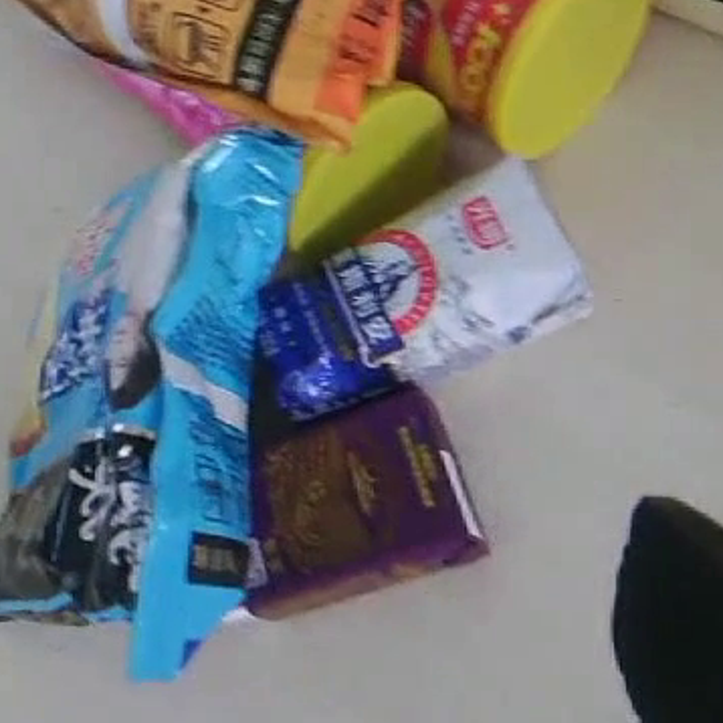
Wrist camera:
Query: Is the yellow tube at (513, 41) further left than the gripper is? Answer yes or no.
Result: no
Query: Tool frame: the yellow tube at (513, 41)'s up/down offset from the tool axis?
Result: 4.3 cm up
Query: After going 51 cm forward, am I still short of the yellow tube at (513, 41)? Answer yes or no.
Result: no
